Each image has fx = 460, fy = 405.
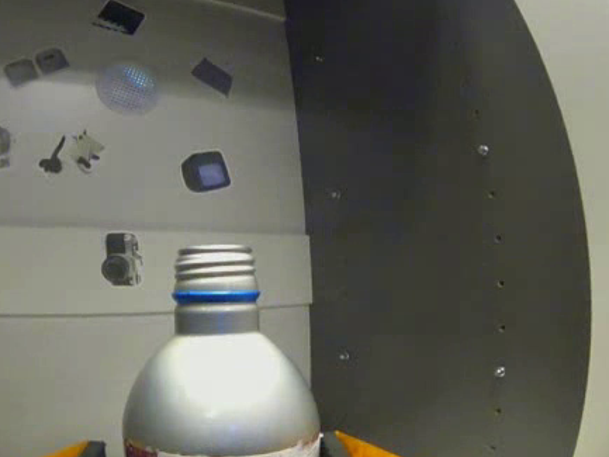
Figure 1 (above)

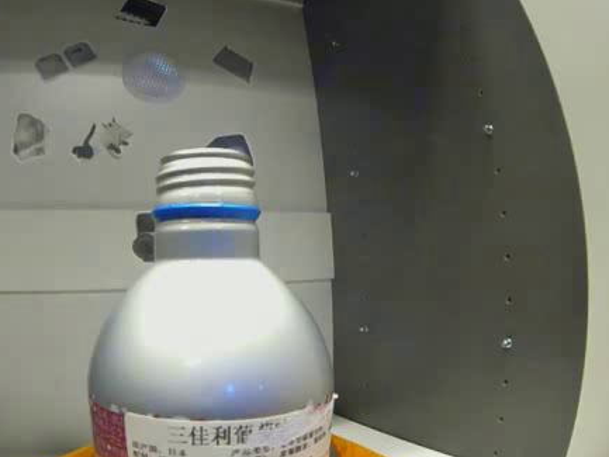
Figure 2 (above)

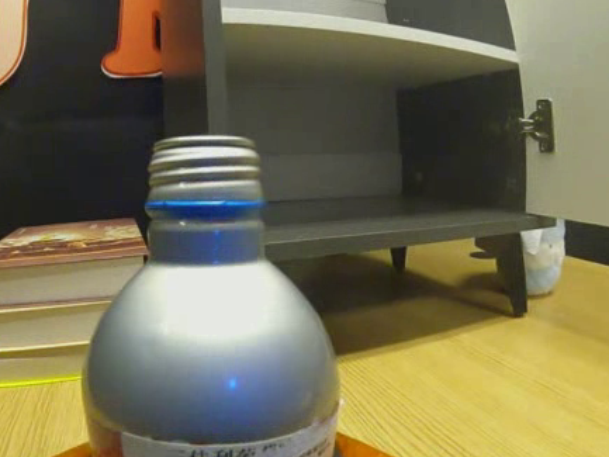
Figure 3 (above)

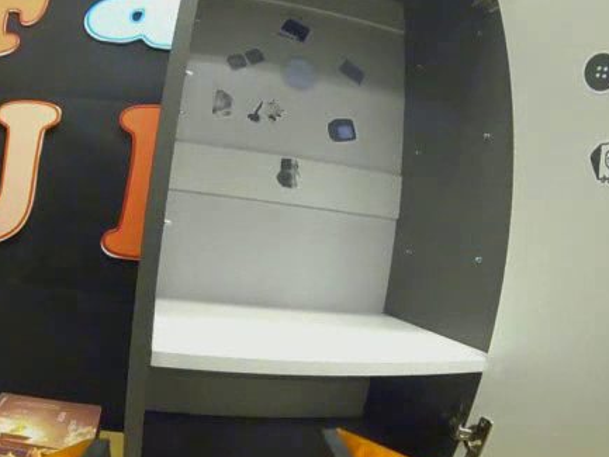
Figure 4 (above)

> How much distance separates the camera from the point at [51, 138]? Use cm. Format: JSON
{"value_cm": 72.5}
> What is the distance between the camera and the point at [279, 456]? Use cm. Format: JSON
{"value_cm": 51.0}
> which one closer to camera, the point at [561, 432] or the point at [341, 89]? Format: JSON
{"value": "point at [561, 432]"}
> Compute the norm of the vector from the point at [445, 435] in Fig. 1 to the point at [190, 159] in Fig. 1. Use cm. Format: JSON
{"value_cm": 34.5}
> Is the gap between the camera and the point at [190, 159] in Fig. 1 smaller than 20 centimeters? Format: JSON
{"value": false}
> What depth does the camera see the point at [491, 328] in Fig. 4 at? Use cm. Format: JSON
{"value_cm": 45.6}
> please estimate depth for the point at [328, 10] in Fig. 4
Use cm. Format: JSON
{"value_cm": 71.2}
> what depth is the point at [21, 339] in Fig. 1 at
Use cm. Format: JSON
{"value_cm": 28.3}
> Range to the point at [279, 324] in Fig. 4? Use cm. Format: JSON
{"value_cm": 52.0}
